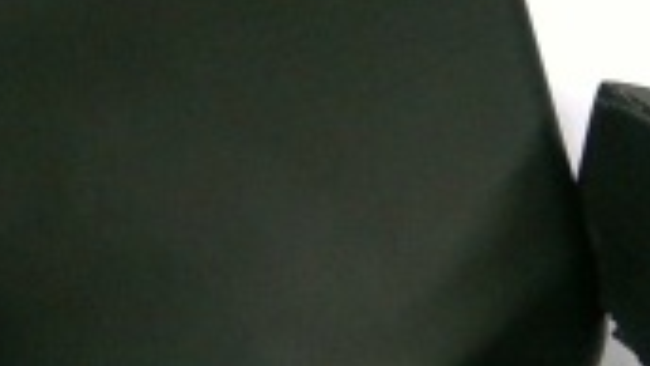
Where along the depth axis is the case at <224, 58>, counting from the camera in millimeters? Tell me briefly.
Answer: Around 87 mm.
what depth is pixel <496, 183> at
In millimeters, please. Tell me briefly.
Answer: Estimated at 92 mm.
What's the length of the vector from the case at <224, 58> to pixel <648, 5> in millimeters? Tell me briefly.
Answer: About 66 mm apart.
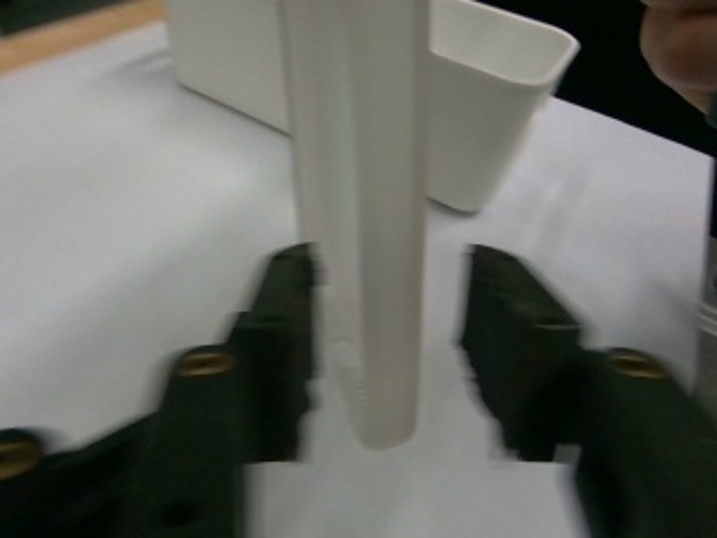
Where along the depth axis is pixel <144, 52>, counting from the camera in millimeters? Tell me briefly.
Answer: Around 416 mm.
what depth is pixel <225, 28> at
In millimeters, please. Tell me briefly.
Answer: Estimated at 315 mm.
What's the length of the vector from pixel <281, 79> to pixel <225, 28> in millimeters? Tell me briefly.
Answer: About 49 mm apart.
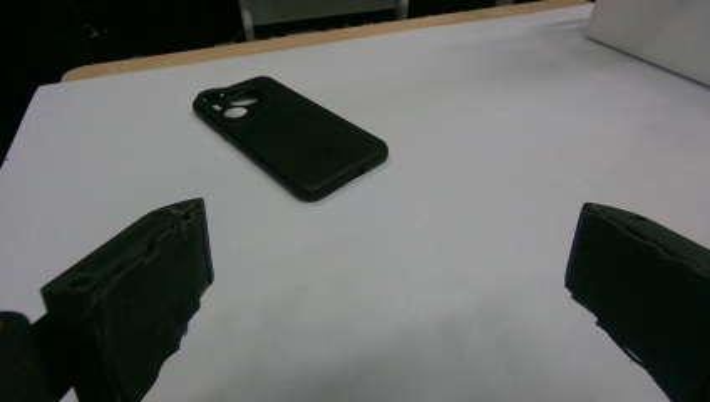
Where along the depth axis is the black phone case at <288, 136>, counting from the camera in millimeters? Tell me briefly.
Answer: Around 265 mm.
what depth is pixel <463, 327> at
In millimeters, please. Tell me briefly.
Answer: Estimated at 167 mm.
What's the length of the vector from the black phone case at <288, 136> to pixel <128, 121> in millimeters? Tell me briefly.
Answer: About 143 mm apart.
